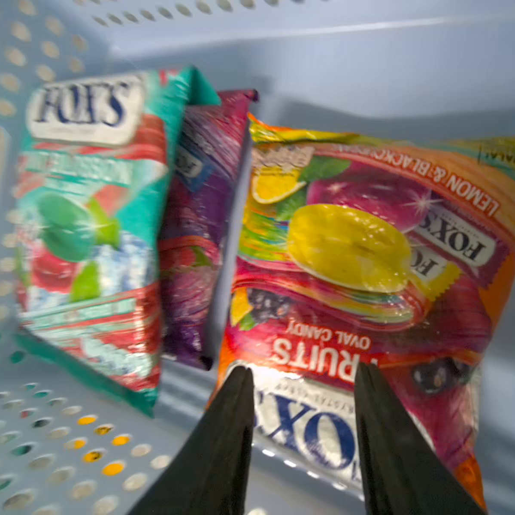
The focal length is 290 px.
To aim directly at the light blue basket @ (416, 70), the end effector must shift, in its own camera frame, up.
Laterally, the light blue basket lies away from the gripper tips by 2.4 inches to the right.
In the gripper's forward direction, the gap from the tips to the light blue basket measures 4.4 inches.
